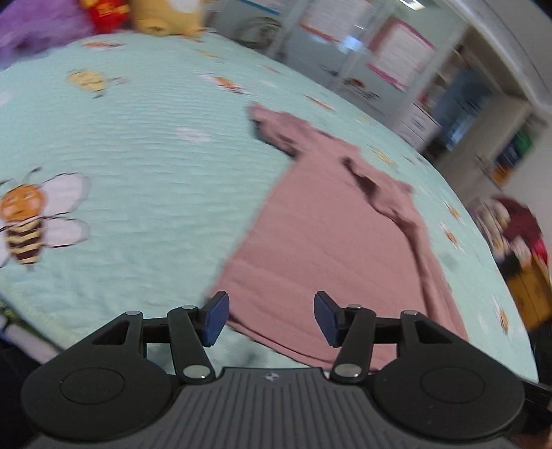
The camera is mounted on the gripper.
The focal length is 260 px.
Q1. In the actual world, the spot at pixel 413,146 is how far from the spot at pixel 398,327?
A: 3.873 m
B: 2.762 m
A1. B

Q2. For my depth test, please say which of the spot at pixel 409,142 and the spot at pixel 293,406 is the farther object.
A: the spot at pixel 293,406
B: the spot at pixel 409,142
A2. B

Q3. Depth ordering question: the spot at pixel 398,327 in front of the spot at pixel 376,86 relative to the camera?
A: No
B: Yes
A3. B

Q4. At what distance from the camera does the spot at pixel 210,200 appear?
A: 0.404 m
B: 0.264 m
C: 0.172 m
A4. B

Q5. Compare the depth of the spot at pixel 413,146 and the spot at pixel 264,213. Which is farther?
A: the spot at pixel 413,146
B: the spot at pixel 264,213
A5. A

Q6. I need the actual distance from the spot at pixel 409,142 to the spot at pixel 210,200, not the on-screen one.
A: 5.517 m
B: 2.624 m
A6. B

